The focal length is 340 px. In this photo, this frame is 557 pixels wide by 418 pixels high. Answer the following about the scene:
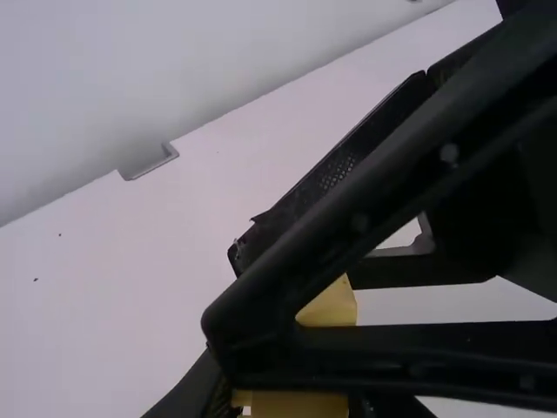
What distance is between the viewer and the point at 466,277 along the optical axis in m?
0.10

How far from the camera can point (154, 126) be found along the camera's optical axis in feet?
1.33

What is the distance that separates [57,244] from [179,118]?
0.650 feet

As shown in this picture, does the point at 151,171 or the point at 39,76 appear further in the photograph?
the point at 151,171

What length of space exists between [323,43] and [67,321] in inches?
18.41

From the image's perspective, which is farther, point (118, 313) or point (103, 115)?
point (103, 115)

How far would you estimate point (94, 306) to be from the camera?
27.4 cm

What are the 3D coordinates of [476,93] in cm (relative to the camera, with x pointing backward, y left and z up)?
(-4.6, -2.6, 1.6)

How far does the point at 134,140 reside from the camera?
40.1 cm

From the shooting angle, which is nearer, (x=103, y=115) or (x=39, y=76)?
(x=39, y=76)

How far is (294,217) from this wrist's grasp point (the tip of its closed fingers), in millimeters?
33

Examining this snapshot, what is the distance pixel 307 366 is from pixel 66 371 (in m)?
0.26

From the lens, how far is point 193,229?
0.32 m

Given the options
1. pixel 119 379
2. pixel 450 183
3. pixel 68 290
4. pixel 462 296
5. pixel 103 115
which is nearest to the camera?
pixel 450 183

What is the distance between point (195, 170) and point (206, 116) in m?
0.11

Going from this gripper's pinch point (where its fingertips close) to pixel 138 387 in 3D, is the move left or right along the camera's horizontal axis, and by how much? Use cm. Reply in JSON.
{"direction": "left", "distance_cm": 10.2}

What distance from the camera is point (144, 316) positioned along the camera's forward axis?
0.27m

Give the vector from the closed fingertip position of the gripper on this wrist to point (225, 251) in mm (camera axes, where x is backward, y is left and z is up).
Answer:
(-207, 54, 0)

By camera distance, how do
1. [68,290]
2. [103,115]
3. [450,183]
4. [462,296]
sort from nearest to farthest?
[450,183] → [462,296] → [68,290] → [103,115]

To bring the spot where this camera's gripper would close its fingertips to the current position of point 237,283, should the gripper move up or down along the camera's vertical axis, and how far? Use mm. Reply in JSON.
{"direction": "up", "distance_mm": 22}

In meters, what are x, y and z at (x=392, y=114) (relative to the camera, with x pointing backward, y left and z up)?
(-0.098, -0.031, 0.028)

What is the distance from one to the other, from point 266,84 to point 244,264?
0.43 m

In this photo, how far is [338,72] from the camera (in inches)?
19.18

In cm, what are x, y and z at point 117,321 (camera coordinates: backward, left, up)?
(-26.5, 13.2, -8.6)

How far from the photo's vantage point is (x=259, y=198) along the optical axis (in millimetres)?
339

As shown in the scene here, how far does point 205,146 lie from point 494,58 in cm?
37.7

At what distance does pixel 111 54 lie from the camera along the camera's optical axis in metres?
0.33
